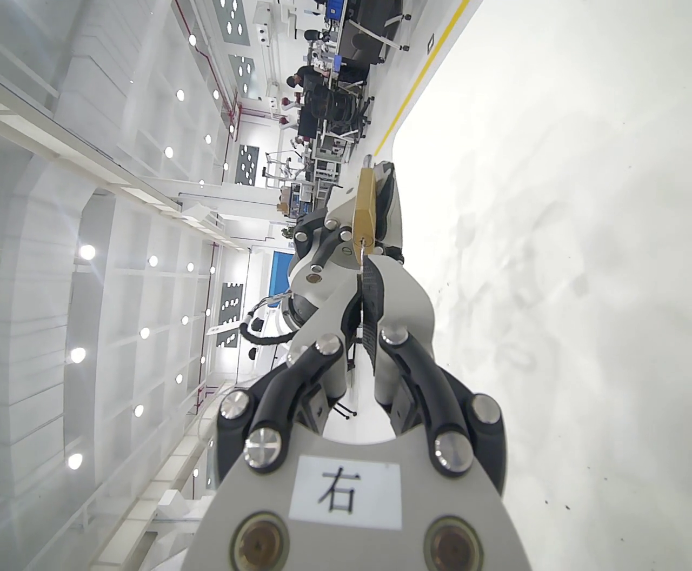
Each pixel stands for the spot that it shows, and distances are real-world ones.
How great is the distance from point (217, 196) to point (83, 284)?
9.146 feet

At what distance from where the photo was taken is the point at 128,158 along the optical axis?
3.797m

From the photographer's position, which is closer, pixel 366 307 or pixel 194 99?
pixel 366 307

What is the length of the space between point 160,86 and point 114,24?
4.240 feet

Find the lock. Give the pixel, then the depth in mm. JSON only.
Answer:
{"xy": [364, 210], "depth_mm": 169}

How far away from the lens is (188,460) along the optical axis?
17.621 feet

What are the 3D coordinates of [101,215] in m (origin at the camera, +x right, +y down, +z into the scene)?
(-3.930, -0.888, 3.714)

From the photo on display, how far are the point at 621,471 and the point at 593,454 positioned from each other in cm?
1.9

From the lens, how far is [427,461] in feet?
0.235

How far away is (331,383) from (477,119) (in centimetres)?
34.8

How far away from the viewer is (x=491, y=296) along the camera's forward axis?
283mm

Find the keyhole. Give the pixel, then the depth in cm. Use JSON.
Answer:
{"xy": [364, 241], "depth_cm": 17.6}

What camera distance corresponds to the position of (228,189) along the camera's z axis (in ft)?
17.805

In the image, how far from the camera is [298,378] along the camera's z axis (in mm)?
85

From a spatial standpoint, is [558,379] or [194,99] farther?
[194,99]

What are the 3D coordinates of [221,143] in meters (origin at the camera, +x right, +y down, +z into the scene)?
(-3.209, -3.115, 6.062)

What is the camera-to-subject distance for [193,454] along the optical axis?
5498mm

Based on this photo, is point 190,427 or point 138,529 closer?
point 138,529

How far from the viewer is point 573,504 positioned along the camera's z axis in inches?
7.44
